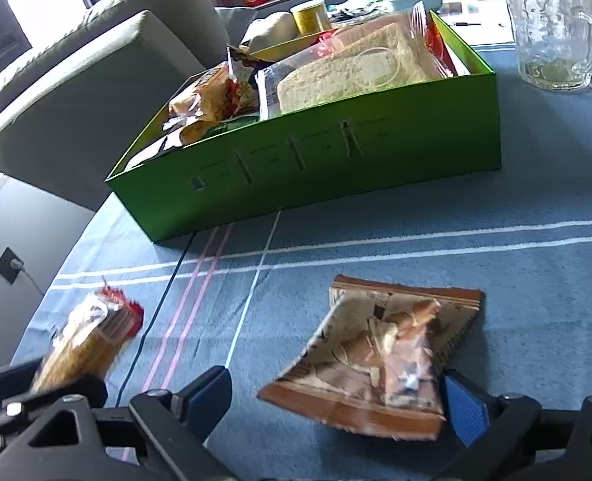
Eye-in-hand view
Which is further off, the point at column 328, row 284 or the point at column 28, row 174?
the point at column 28, row 174
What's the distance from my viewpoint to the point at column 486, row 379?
5.3 inches.
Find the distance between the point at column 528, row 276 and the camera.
Close to 6.3 inches.
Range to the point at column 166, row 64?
Depth: 20.9 inches.
